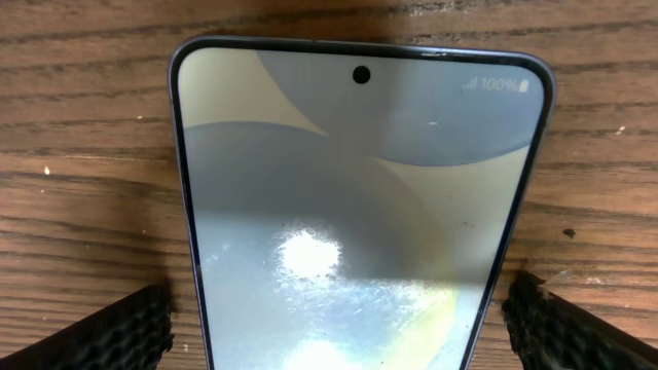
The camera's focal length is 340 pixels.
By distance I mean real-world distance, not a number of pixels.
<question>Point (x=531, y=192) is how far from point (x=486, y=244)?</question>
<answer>0.017 m</answer>
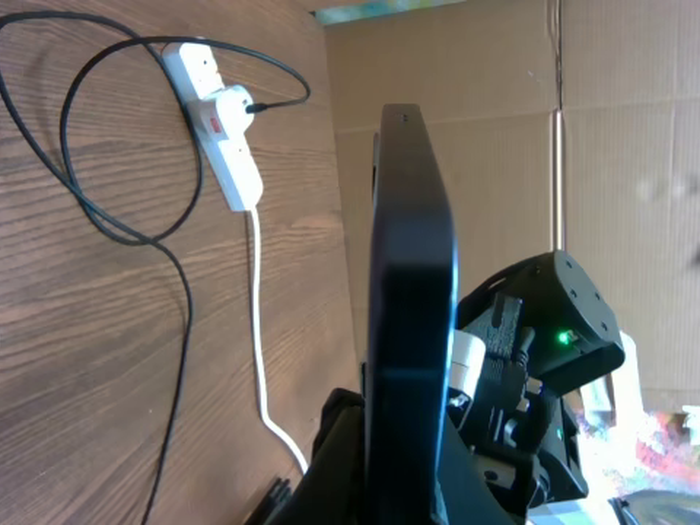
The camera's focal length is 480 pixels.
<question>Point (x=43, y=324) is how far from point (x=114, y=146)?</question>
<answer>0.171 m</answer>
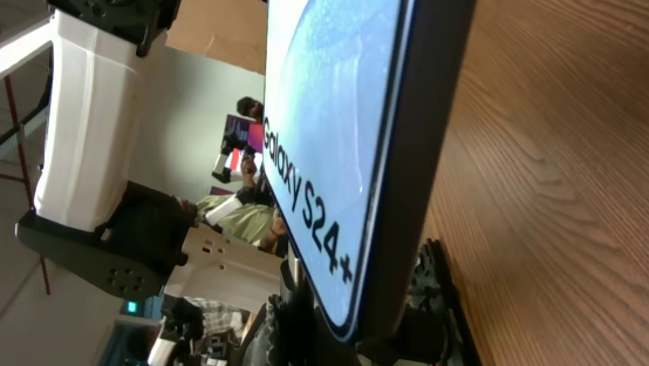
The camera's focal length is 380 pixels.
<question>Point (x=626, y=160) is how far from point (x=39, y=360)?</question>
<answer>4.638 m</answer>
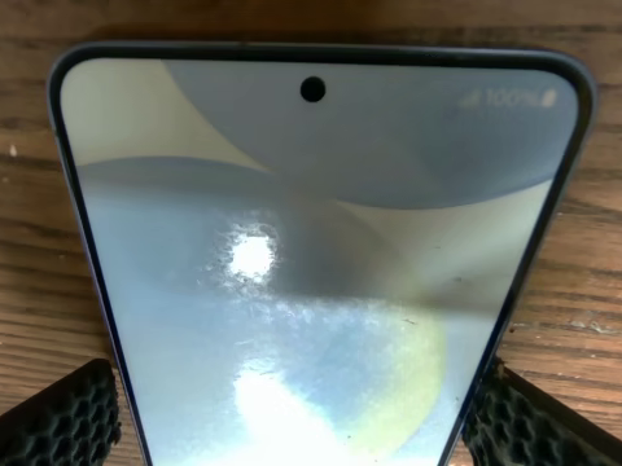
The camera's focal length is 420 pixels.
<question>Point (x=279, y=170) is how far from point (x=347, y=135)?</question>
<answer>0.012 m</answer>
